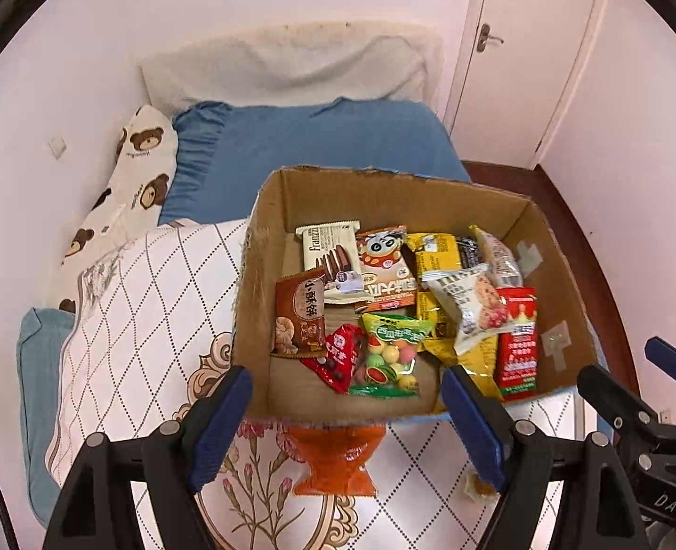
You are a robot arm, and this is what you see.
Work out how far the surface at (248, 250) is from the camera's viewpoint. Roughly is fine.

9 inches from the camera.

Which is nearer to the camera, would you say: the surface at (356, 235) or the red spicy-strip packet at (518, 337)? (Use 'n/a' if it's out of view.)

It looks like the red spicy-strip packet at (518, 337) is nearer.

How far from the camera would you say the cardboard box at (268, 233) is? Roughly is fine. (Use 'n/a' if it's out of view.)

Roughly 11 inches.

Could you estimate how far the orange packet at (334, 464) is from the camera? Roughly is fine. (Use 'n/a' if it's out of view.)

The depth is 8 inches.

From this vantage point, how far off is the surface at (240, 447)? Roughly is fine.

Approximately 10 inches.

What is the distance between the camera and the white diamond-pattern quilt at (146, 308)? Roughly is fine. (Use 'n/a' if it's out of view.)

Approximately 12 inches.

